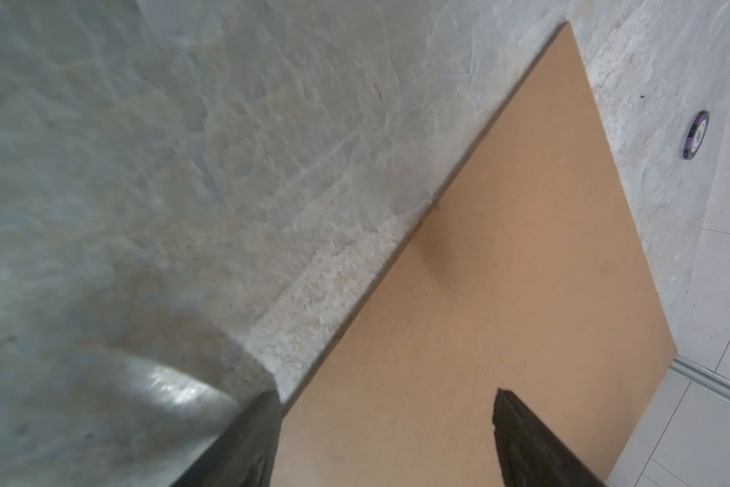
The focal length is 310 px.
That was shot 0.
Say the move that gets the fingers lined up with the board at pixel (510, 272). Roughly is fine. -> 6 centimeters right, then 0 centimeters up
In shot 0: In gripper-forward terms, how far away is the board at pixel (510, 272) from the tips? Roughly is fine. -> ~6 centimeters
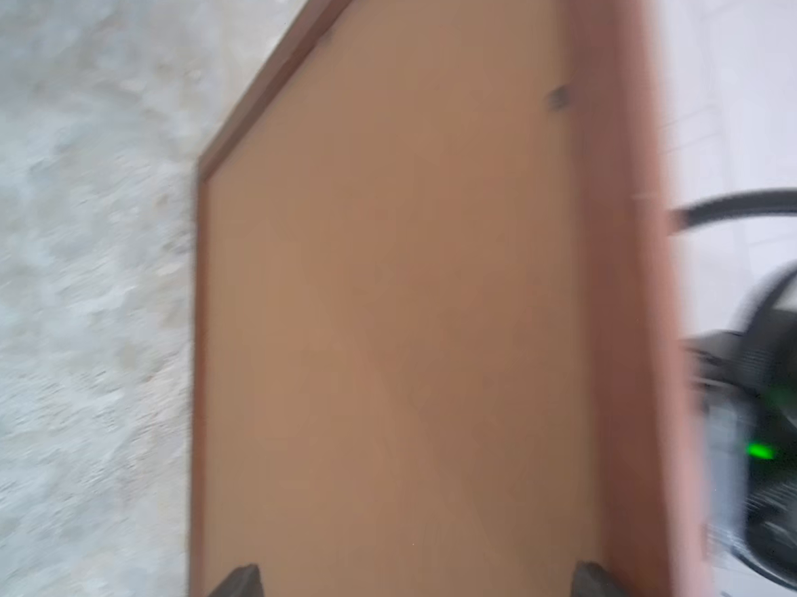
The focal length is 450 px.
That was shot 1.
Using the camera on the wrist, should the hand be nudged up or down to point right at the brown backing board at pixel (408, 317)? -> up
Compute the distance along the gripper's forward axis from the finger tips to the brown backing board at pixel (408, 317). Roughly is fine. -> ~8 centimeters
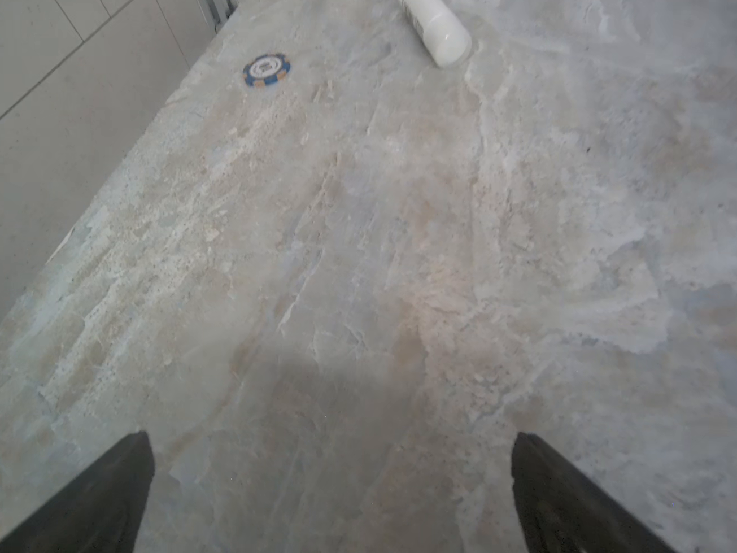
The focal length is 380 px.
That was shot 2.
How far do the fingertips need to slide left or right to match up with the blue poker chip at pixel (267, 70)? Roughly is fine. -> 5 centimeters left
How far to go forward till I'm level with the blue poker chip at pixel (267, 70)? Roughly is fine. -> ~27 centimeters
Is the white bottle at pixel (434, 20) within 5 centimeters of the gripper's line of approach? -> no
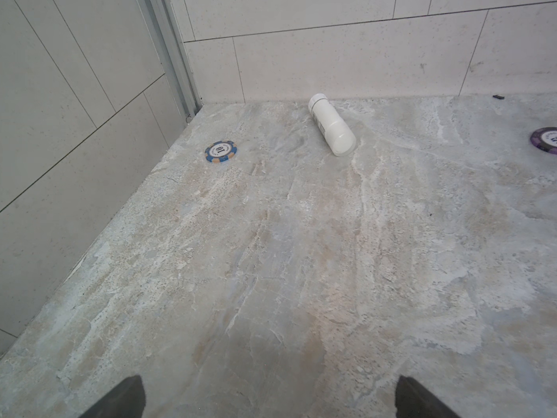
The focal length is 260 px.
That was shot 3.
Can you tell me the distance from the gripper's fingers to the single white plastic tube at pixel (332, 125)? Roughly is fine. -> ~25 centimeters
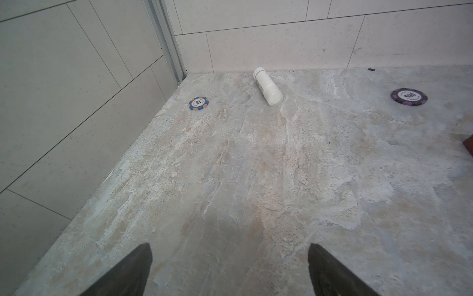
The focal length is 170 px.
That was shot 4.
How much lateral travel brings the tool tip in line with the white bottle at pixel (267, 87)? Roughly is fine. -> 7 centimeters right
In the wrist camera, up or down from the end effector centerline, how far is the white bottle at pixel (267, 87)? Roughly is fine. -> 6 centimeters up
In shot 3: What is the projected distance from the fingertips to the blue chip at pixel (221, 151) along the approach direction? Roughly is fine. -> ~27 centimeters
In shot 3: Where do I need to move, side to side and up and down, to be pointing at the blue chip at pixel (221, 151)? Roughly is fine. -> 5 centimeters left, then 3 centimeters up
